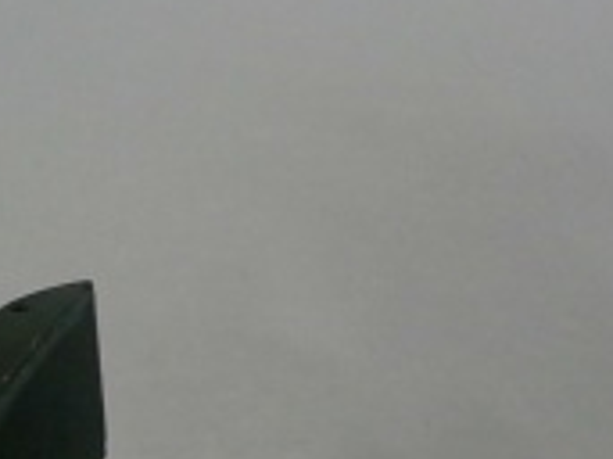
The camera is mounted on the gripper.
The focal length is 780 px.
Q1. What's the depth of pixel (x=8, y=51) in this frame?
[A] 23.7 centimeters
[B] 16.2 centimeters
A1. A

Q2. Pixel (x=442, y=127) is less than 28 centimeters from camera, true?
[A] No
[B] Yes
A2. B

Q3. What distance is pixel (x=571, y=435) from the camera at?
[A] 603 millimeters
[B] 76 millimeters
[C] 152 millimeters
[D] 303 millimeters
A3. C

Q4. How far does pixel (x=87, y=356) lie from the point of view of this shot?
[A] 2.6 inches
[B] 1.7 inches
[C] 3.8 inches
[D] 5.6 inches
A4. C

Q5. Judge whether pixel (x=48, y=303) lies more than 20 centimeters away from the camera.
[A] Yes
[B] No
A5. B

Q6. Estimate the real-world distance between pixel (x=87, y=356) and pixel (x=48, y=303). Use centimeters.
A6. 0.8 centimeters

